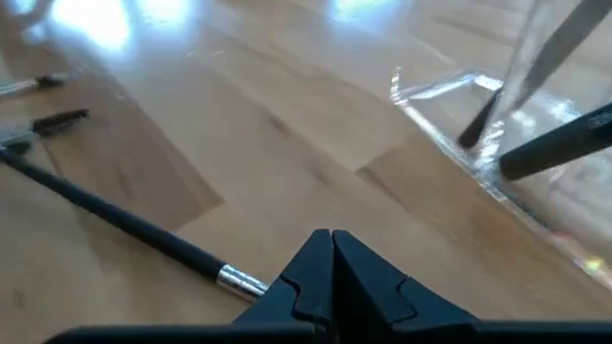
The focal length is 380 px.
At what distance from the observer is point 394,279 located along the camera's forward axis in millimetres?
74

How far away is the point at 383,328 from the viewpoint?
0.06 m

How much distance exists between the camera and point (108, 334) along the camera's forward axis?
0.03 meters

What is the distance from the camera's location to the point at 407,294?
2.68 inches

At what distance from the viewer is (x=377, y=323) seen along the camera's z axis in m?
0.06

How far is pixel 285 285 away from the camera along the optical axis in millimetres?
70

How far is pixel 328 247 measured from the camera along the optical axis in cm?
9.2

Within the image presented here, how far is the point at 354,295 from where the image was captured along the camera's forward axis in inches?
3.11

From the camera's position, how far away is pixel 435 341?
4.5 cm
